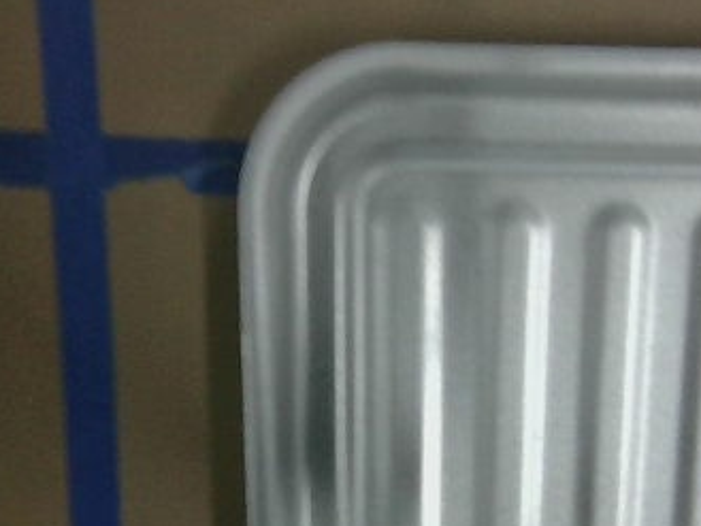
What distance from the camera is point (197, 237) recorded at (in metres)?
0.192

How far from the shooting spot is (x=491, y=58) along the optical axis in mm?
180

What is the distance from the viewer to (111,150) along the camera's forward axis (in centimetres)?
19.1

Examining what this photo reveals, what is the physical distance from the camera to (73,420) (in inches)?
7.80

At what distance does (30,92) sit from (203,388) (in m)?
0.063

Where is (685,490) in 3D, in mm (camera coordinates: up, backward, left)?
(-46, -193, -67)

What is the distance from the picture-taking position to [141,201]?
7.54 inches

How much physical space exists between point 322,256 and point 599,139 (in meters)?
0.056

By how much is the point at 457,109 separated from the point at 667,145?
0.040 metres

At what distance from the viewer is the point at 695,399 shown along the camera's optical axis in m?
0.191

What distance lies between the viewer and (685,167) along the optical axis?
18.5 centimetres

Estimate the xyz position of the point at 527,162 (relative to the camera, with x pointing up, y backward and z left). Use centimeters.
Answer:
(1.9, -18.6, -3.3)

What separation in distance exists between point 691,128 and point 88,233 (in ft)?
0.378

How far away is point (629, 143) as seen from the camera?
18.4 cm

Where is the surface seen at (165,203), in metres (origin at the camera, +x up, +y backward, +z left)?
(0.011, -0.191, 0.035)

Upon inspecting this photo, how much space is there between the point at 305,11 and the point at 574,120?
0.174ft

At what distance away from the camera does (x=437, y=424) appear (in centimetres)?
19.3
